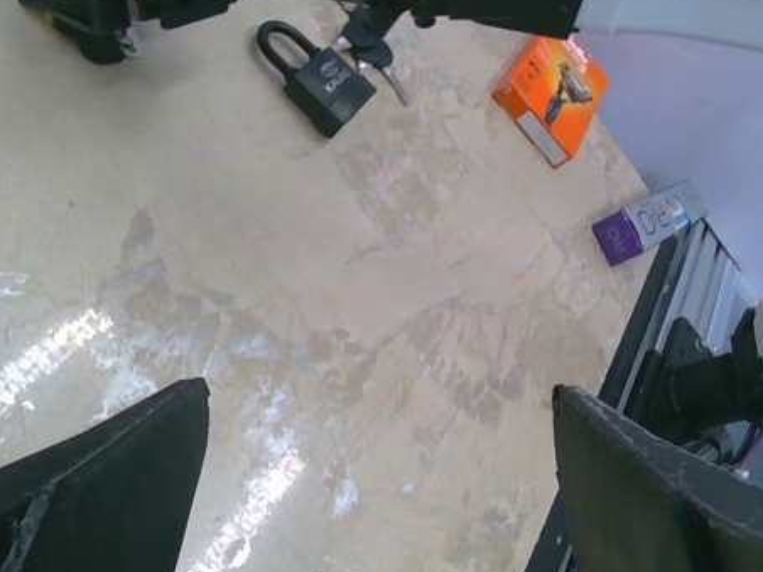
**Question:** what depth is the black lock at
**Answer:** 17.8 in.

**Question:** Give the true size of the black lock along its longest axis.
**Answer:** 3.5 in.

